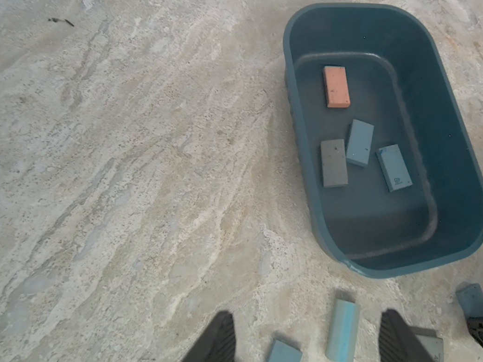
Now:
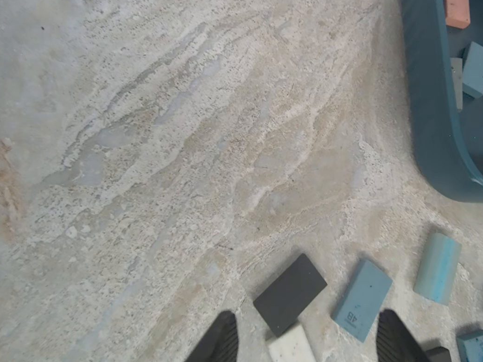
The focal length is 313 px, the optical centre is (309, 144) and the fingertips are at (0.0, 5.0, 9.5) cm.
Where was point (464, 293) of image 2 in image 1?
[372, 346]
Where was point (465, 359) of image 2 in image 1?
out of view
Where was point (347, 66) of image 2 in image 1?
[246, 165]
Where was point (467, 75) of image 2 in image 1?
[350, 151]
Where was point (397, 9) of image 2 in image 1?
[286, 104]
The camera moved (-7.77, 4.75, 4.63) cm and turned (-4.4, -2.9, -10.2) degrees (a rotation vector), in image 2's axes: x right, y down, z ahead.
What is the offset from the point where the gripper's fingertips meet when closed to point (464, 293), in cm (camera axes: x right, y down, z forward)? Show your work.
Match in image 1: (372, 346)
Lens distortion: small
Without the rotation = (372, 346) rotated by (4.4, 2.9, 10.2) degrees = (352, 324)
Parallax in x = 352 − 464 = -112 px
Pixels from centre = 352 − 309 = 43 px
Depth = (focal length × move right − pixels from centre × move ahead) / parallax = (313 × (-7.77) − 43 × 4.63) / (-112) = (-2432.01 − 199.09) / (-112) = -2631.1 / (-112) = 23.5 cm
Right of the camera ≈ 11.7 cm
Down from the camera ≈ 10.5 cm
From the fingertips = (right, down, depth) − fingertips = (11.7, 10.5, 23.5) − (0.0, 5.0, 9.5) = (11.7, 5.5, 14.0) cm
Would closing now pinch that exact spot? no
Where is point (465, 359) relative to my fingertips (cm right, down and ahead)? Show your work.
Match in image 1: out of view, so can't triangulate
Depth ≈ 22.3 cm
Right of the camera ≈ 11.2 cm
Down from the camera ≈ 14.4 cm
From the fingertips = (right, down, depth) − fingertips = (11.2, 14.4, 22.3) − (0.0, 5.0, 9.5) = (11.2, 9.4, 12.8) cm
Would closing now pinch that exact spot? no
